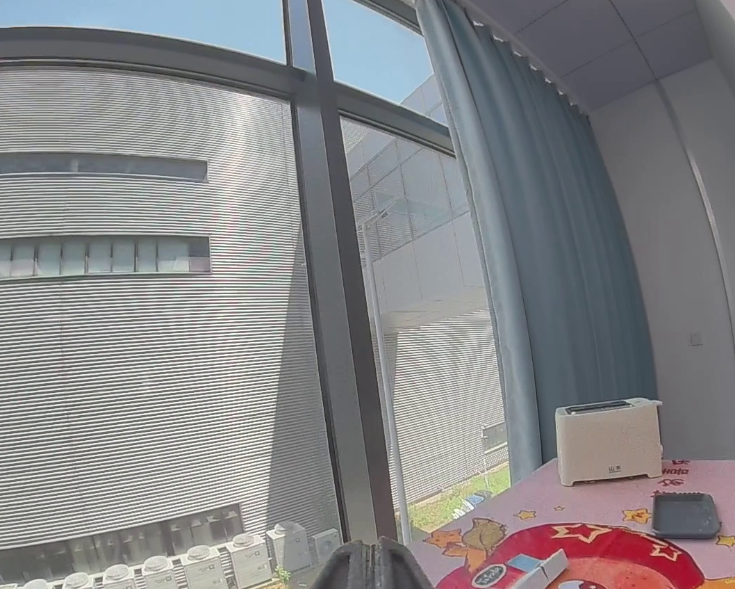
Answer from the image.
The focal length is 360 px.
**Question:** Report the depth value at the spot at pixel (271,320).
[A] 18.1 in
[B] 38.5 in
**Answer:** [B]

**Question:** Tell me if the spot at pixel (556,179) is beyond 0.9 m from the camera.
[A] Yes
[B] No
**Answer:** [A]

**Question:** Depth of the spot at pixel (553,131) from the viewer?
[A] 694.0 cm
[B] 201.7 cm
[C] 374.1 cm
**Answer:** [B]

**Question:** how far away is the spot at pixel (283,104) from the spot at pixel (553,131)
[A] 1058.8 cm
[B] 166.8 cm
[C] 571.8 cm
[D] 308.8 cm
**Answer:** [B]

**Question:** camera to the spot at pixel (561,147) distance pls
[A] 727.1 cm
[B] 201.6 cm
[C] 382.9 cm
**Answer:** [B]

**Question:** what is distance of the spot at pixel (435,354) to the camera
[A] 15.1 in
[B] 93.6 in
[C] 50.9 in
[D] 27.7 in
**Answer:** [C]

